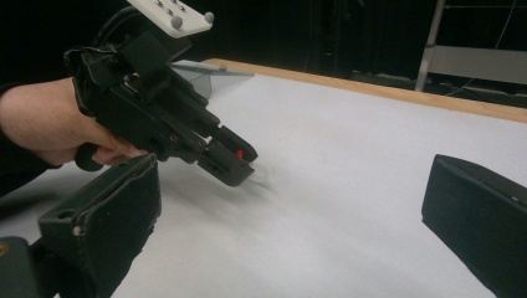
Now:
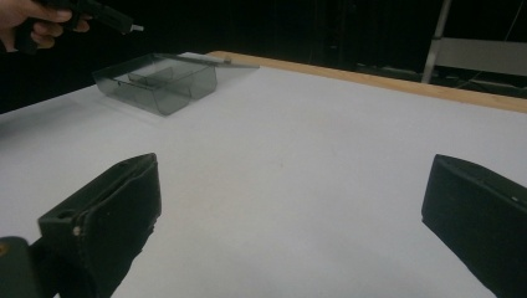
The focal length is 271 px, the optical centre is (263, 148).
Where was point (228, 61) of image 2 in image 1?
[223, 69]
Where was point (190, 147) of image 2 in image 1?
hidden
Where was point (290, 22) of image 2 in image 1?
[285, 30]
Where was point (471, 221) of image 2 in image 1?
on the gripper
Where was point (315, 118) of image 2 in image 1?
[307, 125]
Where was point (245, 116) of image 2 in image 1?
[239, 123]
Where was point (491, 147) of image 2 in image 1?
[478, 153]
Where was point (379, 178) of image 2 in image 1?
[369, 184]
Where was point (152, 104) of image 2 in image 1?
hidden
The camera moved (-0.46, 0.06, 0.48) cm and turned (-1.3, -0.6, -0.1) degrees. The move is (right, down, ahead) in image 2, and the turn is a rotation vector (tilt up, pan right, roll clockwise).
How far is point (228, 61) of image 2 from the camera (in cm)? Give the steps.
Same point in image 1: (223, 69)
Lens distortion: small
Without the rotation = (223, 69) rotated by (1.3, 0.6, 0.1) degrees = (226, 62)
Shift in x = 226 - 228 = -2 px, too small to triangulate
Estimated depth ≈ 59.8 cm
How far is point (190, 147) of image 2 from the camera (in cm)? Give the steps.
Same point in image 1: hidden, so can't triangulate
Estimated depth ≈ 33.0 cm
